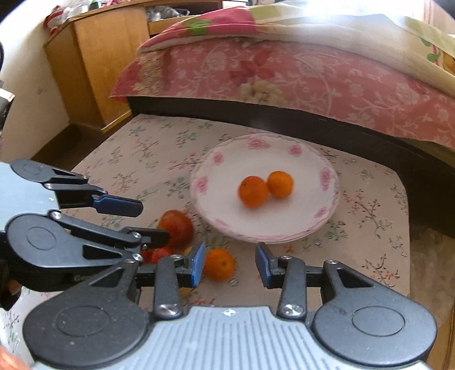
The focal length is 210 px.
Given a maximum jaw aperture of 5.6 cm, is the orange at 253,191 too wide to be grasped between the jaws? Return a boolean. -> false
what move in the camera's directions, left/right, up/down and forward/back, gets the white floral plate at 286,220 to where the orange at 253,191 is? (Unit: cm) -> 3.9 cm to the left, 3.3 cm up, 0.1 cm forward
